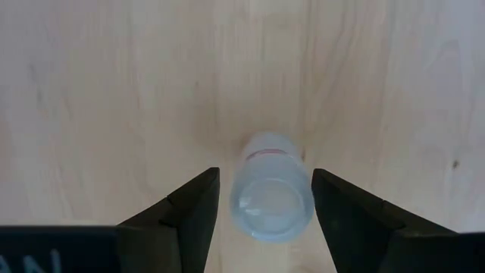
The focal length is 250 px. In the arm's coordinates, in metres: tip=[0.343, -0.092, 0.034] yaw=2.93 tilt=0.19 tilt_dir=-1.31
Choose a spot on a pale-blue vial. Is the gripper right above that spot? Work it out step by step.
Pale-blue vial: at (270, 195)
Spot straight below the gripper: (267, 181)
Gap right in the picture ≈ 0.001 m
Gap up in the picture ≈ -0.001 m
Picture right, in the arm's axes = (cos(yaw), sin(yaw)) = (cos(2.93), sin(2.93)) = (-0.978, 0.210)
Picture up, in the arm's axes = (-sin(yaw), cos(yaw)) = (-0.210, -0.978)
Move = gap right × picture right + gap up × picture up = 0.001 × (-0.978, 0.210) + (-0.001) × (-0.210, -0.978) = (-0.001, 0.001) m
New position = tip + move = (0.343, -0.092) + (-0.001, 0.001) = (0.342, -0.091) m
Distance to move = √((-0.001)² + 0.001²) = 0.001 m
Lined up (within 0.02 m)? 0.001 < 0.02, so yes
